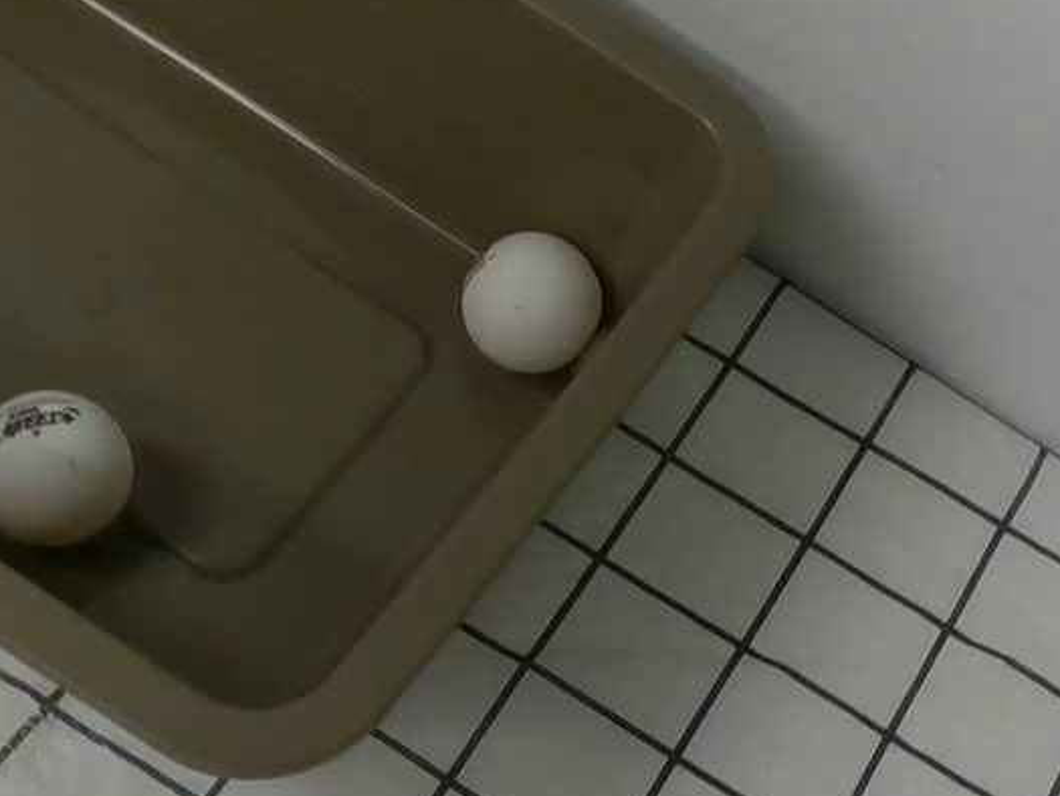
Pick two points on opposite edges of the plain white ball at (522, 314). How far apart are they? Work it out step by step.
Physical span ≈ 3.9 cm
Endpoints: (489, 356), (575, 249)
Span in the image = √((575 - 489)² + (356 - 249)²) = 137 px
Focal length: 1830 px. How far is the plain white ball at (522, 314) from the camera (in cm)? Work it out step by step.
Depth = focal length × physical span / span in the image = 1830 × 3.9 / 137 = 52.1 cm
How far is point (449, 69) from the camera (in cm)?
52.1
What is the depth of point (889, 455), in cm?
55.6
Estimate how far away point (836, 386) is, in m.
0.564
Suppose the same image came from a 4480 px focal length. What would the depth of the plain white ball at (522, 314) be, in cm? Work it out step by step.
Depth = focal length × physical span / span in the image = 4480 × 3.9 / 137 = 127.5 cm
